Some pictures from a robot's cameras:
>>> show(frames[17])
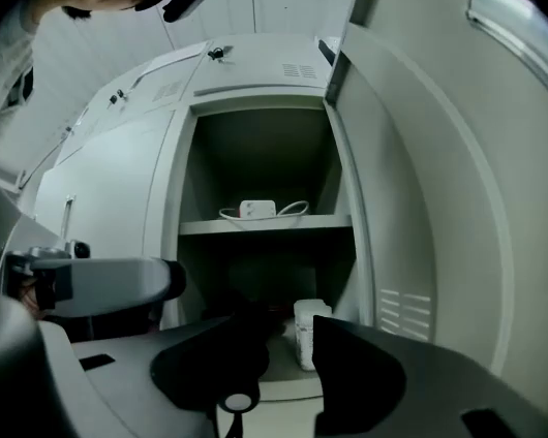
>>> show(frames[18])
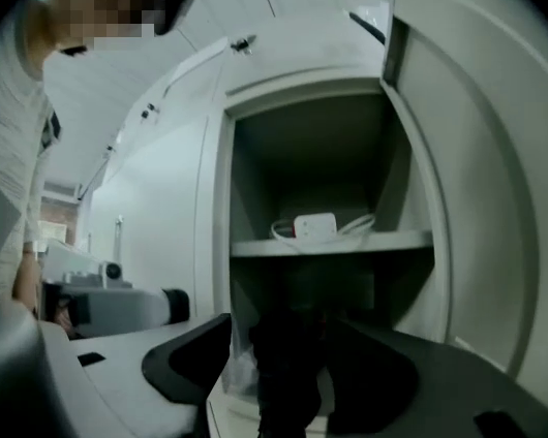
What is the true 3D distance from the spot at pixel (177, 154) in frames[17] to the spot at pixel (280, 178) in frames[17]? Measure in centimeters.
It comes to 38.1 centimeters.
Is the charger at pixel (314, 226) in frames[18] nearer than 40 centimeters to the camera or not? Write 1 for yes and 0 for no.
1
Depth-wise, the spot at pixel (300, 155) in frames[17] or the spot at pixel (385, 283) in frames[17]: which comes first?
Looks like the spot at pixel (385, 283) in frames[17].
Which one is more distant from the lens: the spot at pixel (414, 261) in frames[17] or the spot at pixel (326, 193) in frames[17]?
The spot at pixel (326, 193) in frames[17].
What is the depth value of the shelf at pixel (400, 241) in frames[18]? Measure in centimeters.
The shelf at pixel (400, 241) in frames[18] sits about 16.1 centimeters away.
